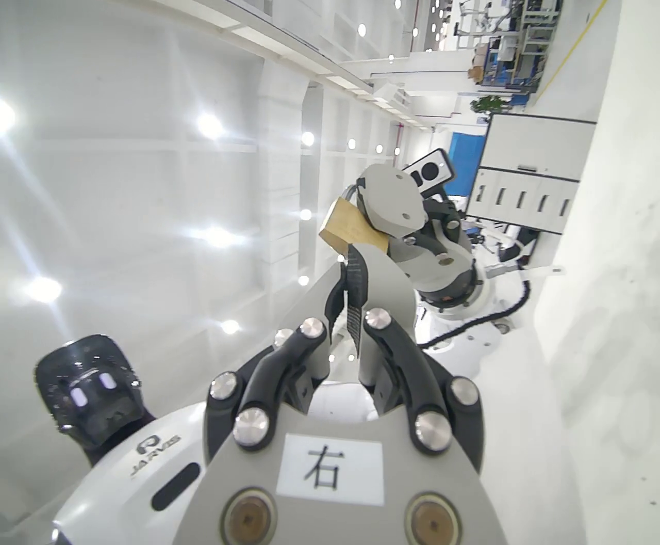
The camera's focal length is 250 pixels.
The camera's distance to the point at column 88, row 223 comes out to 2.09 meters.
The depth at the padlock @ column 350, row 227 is 0.16 meters.
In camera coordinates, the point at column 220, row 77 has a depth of 2.80 meters.
